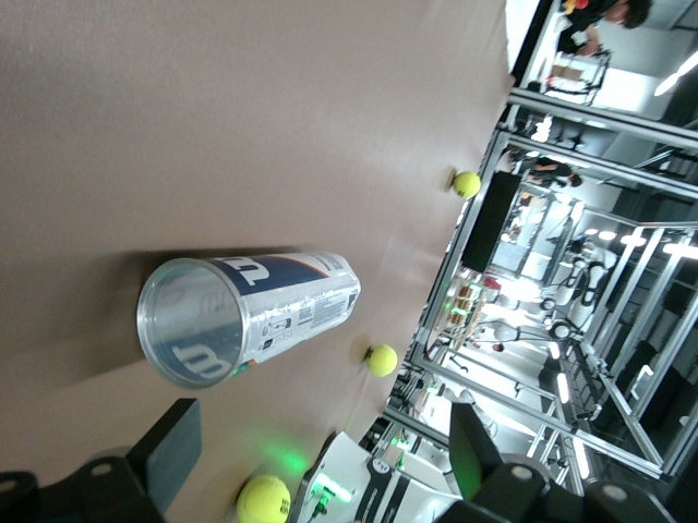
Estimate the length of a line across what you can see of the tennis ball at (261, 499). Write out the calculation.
Real size ≈ 6.4 cm
Edges: (238, 499), (290, 499)
Size in pixels = 290 - 238 = 52 px
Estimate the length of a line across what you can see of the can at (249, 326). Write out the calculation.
Real size ≈ 6.9 cm
Edges: (246, 257), (251, 365)
Size in pixels = √((251 - 246)² + (365 - 257)²) = 108 px
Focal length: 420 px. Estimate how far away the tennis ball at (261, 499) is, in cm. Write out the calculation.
Depth = focal length × real size / size in pixels = 420 × 6.4 / 52 = 51.7 cm
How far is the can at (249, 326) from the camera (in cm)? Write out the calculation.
Depth = focal length × real size / size in pixels = 420 × 6.9 / 108 = 26.8 cm
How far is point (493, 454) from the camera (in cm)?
11.7
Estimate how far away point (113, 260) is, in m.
0.222
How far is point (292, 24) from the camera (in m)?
0.280
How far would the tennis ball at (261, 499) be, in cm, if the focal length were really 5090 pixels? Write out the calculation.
Depth = focal length × real size / size in pixels = 5090 × 6.4 / 52 = 626.5 cm
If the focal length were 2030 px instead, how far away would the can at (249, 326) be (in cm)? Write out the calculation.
Depth = focal length × real size / size in pixels = 2030 × 6.9 / 108 = 129.7 cm
